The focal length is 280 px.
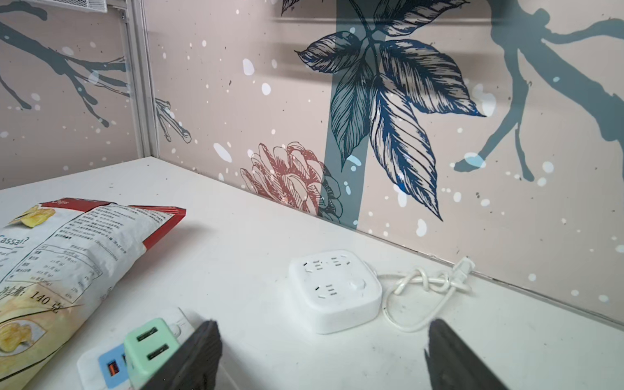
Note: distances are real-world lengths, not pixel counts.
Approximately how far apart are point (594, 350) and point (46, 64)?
3.315ft

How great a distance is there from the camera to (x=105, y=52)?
2.198ft

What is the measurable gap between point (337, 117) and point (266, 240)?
0.783 ft

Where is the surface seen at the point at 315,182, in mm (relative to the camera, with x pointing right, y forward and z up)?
(8, 563, 25)

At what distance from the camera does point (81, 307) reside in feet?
0.92

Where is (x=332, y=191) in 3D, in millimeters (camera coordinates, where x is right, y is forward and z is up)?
(41, 546, 9)

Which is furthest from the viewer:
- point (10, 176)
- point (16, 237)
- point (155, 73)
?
point (155, 73)

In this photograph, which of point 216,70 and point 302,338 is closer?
point 302,338

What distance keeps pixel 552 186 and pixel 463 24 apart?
240 mm

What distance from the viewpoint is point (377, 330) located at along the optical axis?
0.31 metres

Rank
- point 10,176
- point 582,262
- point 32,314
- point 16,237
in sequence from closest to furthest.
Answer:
point 32,314, point 16,237, point 582,262, point 10,176

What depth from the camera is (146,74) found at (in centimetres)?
73.2

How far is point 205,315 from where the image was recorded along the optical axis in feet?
1.04

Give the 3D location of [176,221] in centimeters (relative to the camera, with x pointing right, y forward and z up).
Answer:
(-18.8, 39.9, -3.3)

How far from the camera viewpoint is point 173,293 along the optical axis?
0.34 meters

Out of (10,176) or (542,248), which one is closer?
(542,248)

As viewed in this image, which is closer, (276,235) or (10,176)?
(276,235)

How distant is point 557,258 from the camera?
14.95 inches

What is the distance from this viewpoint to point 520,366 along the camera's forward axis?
0.28m

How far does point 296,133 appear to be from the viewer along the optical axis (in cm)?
55.7

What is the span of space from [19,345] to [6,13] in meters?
0.63

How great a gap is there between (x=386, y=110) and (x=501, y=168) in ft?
0.61
